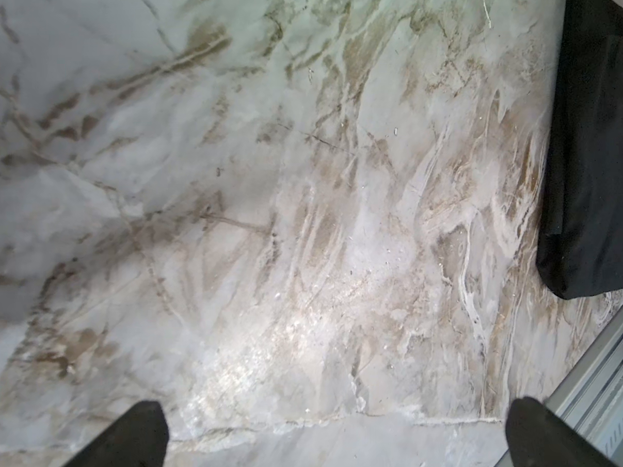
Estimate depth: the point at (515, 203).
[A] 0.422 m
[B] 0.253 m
B
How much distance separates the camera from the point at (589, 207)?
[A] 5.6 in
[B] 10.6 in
B
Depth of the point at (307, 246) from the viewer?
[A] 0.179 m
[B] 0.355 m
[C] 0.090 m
A
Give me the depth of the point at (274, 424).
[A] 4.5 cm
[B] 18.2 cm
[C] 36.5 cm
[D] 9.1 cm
B
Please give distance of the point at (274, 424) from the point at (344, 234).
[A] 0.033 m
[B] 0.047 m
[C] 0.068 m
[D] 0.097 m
D
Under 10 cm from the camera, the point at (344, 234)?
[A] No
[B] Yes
A
